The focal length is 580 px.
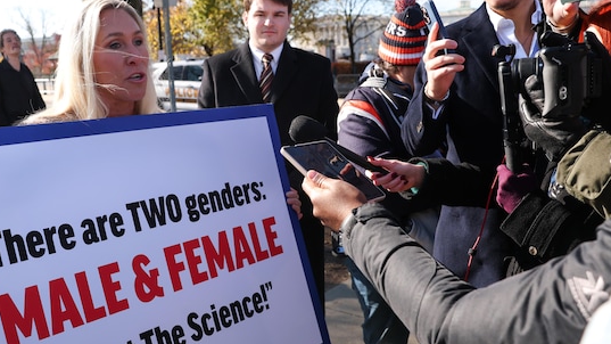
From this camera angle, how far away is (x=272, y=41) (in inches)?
141

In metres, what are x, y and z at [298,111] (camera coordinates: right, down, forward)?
(-0.04, -0.37, 3.51)

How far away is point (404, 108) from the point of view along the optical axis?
8.69ft

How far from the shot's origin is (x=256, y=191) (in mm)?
1943

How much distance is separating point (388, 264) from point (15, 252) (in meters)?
0.91

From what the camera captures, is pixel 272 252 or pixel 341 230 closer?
pixel 341 230

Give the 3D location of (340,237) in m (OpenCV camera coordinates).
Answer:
(0.08, 0.15, 1.36)

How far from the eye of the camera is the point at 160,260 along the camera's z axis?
1644 mm

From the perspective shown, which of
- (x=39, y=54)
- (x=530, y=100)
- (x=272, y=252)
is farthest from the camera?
(x=39, y=54)

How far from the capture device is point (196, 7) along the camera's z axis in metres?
30.4

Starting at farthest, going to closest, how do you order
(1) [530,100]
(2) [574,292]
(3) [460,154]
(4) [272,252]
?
(3) [460,154], (4) [272,252], (1) [530,100], (2) [574,292]

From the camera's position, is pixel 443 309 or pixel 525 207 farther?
pixel 525 207

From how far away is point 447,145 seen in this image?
2.47 meters

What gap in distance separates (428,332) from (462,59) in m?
1.07

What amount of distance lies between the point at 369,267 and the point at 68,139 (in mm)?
891

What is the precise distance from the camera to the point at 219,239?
5.93ft

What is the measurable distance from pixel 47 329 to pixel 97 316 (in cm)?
13

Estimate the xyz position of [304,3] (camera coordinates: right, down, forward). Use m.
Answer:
(-0.07, -8.28, 28.66)

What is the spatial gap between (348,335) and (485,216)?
1.83 meters

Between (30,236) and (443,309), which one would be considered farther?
(30,236)

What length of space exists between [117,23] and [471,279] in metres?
1.62

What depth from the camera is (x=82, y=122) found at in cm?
159

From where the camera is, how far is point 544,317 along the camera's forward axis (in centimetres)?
93
